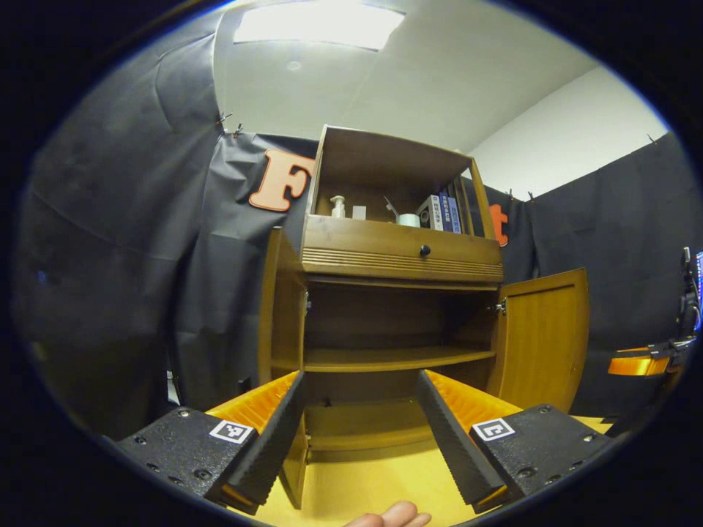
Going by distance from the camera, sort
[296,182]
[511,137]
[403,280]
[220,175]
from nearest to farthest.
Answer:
[403,280] < [220,175] < [296,182] < [511,137]

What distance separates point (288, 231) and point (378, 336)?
21.59 inches

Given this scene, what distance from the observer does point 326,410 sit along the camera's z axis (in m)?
0.671

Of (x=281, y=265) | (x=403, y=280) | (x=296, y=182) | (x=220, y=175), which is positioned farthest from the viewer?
(x=296, y=182)

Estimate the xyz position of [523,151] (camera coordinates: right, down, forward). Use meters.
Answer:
(1.250, -0.947, 1.184)

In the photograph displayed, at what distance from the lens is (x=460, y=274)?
526mm

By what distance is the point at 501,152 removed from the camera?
141.7 centimetres

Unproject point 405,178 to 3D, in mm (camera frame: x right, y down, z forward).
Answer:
(211, -386, 856)

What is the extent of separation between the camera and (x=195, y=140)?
0.537 m

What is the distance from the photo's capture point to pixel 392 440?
1.545 feet

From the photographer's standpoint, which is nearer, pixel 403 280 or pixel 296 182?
pixel 403 280

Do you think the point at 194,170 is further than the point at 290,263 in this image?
Yes

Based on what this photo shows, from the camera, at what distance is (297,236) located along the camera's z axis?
859 mm

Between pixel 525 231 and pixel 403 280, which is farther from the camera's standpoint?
pixel 525 231

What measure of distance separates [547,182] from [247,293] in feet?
5.710

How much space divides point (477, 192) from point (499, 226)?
526 millimetres

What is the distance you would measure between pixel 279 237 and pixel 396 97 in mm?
1864

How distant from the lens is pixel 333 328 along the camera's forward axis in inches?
30.90

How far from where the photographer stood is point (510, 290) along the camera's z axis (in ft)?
1.682

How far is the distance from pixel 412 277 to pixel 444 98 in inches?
71.32

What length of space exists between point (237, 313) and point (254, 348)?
0.493ft

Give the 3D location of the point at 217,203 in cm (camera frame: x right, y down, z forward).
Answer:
(-47.3, -24.3, 70.7)

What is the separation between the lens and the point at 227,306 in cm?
67.6
